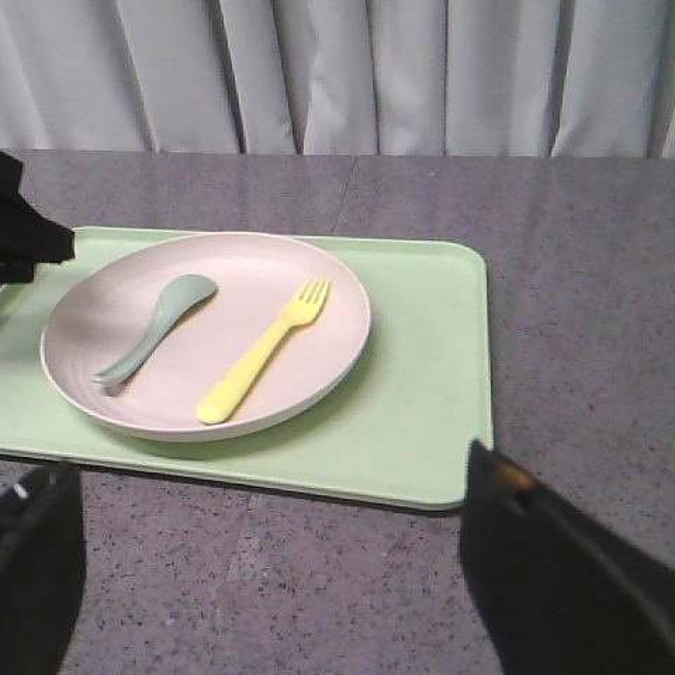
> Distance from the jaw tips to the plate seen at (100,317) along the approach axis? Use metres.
Around 0.388 metres.
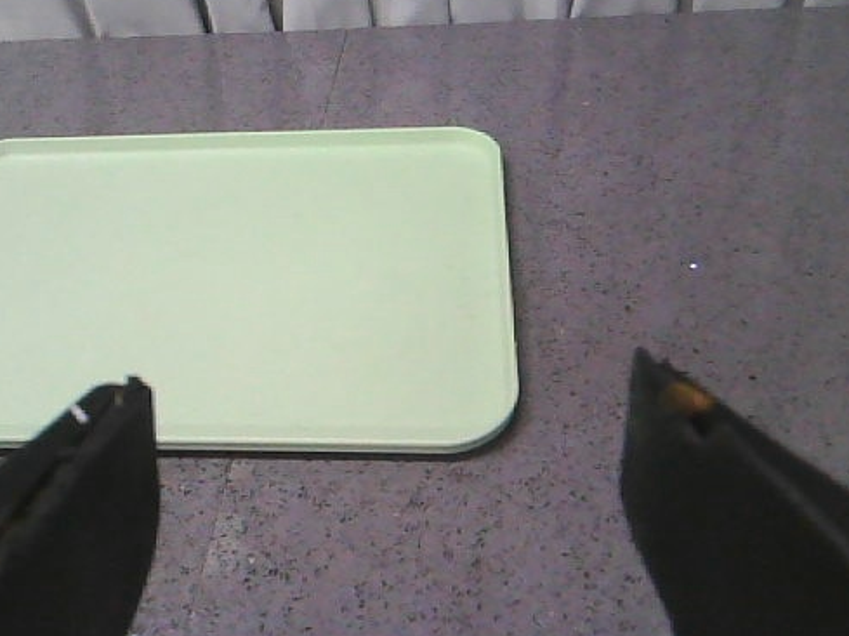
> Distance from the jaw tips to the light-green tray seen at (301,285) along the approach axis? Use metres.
Around 0.325 metres.
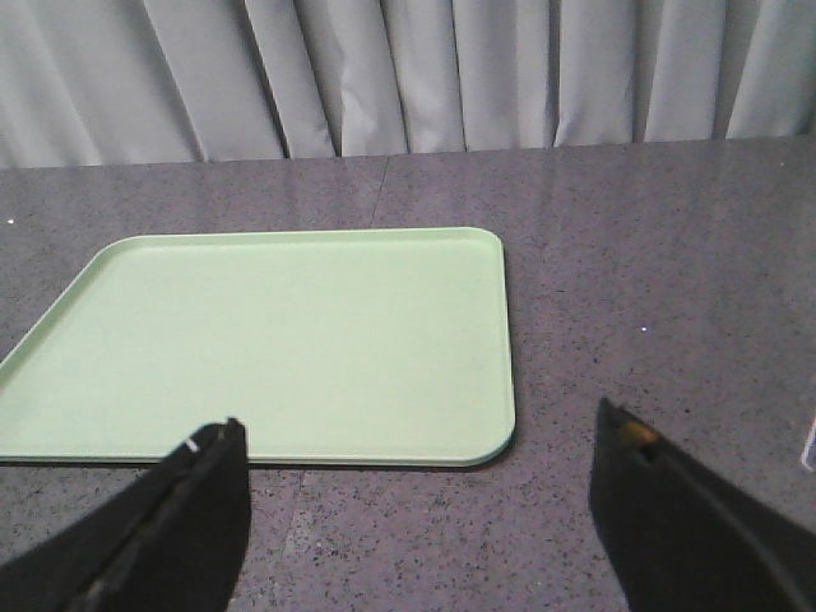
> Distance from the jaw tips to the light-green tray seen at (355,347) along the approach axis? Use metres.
Around 0.323 metres.
